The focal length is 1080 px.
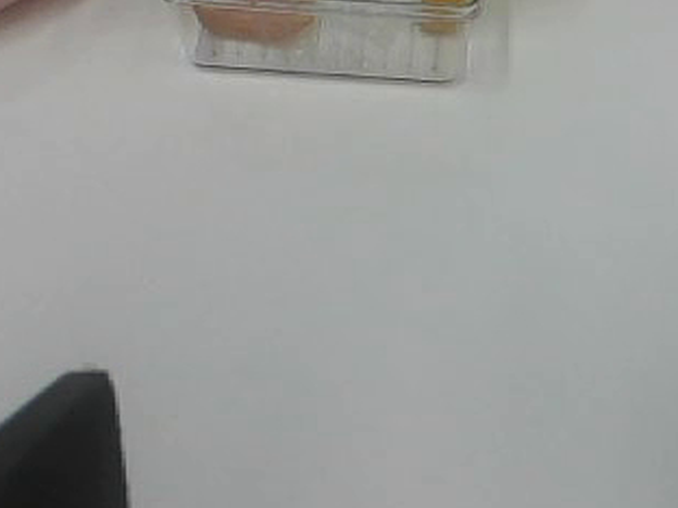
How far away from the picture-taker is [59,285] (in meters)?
0.415

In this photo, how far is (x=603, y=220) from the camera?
42.4 cm

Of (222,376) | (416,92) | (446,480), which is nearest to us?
(446,480)

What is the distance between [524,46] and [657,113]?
67 mm

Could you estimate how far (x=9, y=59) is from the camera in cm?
48.2

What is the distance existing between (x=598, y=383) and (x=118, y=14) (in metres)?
0.271

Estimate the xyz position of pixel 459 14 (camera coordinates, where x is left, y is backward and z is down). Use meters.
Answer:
(-0.049, -0.430, -0.097)

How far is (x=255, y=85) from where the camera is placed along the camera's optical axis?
18.49 inches

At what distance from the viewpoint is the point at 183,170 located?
44.5cm

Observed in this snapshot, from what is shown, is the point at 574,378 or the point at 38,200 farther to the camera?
the point at 38,200

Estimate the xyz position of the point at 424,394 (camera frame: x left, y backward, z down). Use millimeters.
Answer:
(-30, -385, 49)

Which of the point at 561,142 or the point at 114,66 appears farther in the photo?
the point at 114,66

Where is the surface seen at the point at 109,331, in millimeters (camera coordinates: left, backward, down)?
(82, -403, 27)

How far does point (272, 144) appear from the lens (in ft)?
1.480

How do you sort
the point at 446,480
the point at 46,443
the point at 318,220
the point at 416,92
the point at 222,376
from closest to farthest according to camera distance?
the point at 46,443 → the point at 446,480 → the point at 222,376 → the point at 318,220 → the point at 416,92

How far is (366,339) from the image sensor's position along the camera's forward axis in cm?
39.8

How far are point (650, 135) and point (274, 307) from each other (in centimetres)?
17.5

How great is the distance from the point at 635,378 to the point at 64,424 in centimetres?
31.0

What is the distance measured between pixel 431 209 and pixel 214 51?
0.401 ft

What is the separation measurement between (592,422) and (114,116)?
232 mm

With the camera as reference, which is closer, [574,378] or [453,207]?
[574,378]

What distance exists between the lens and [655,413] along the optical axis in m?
0.378

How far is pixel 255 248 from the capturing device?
42.2 centimetres
